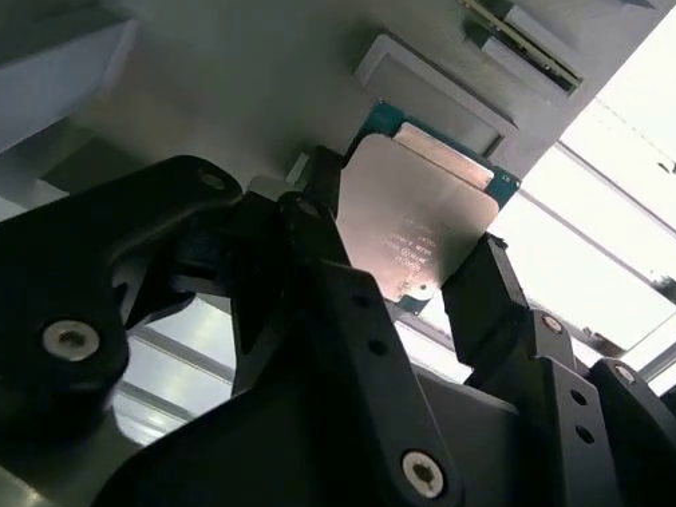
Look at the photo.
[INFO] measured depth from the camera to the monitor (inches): no monitor in this image
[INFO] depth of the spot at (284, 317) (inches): 3.6
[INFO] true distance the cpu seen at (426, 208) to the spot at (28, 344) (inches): 3.9
